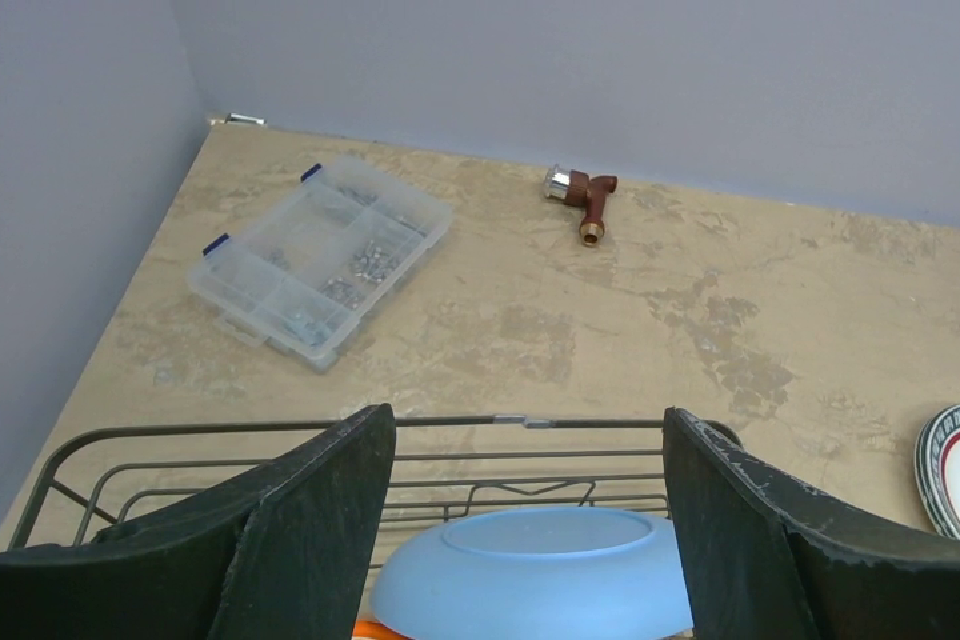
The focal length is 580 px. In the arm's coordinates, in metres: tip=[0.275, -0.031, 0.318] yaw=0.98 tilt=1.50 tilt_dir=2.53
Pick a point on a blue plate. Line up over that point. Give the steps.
Blue plate: pixel (531, 572)
Going straight down, the gripper lands at: (478, 567)
Error right in the image ≈ 0.024 m
Error up in the image ≈ -0.003 m
Image right, in the arm's axes = (cos(yaw), sin(yaw)) = (cos(0.98), sin(0.98)) = (0.557, 0.830)
Image up, in the arm's axes = (-sin(yaw), cos(yaw)) = (-0.830, 0.557)
Move = error right * image right + error up * image up = 0.024 * (0.557, 0.830) + (-0.003) * (-0.830, 0.557) = (0.016, 0.018) m
Target = tip + move = (0.275, -0.031) + (0.016, 0.018) = (0.291, -0.013) m
Length of the move = sqrt(0.016^2 + 0.018^2) = 0.024 m
Lined up before moving (within 0.02 m)? 0.024 >= 0.02, so no
